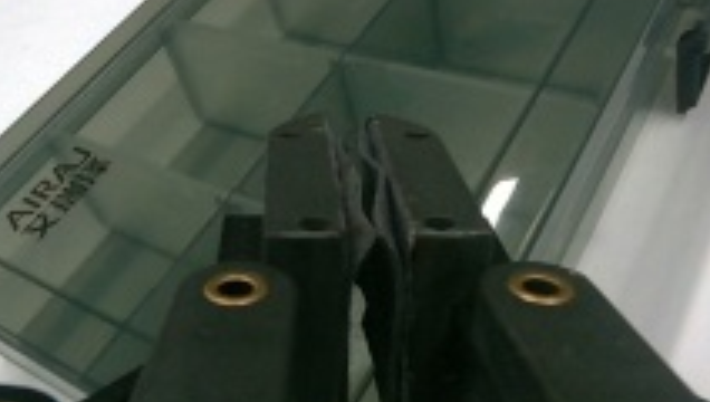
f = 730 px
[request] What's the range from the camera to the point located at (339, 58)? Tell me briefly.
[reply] About 0.181 m from the camera.
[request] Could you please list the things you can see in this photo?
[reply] Clear divided plastic box, black gripper jaws, white surface
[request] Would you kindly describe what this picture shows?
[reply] A black two-jawed gripper is held over a clear plastic box with several compartments, which rests on a white surface.
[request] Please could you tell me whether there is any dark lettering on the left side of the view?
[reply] Yes, there is.
